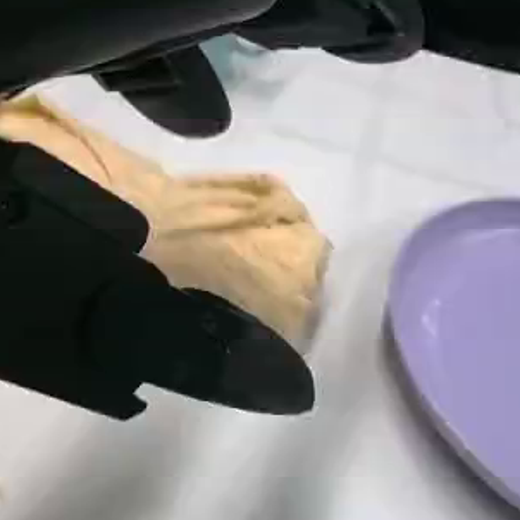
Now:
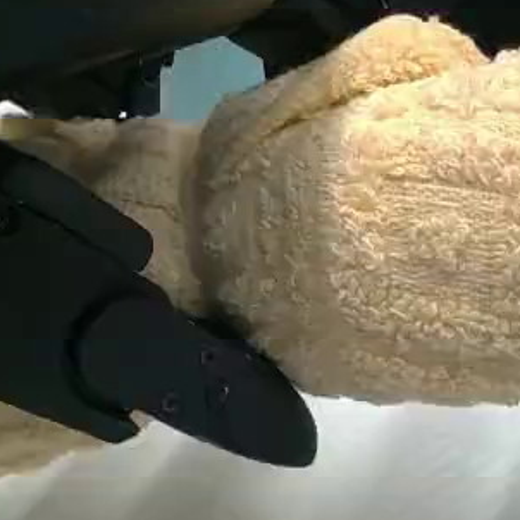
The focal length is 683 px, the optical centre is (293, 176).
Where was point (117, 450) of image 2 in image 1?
hidden
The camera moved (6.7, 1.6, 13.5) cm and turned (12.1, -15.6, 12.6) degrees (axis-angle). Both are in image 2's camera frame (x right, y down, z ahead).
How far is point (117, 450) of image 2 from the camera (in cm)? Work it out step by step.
Same point in image 1: hidden, so can't triangulate
Estimated depth ≈ 21.2 cm
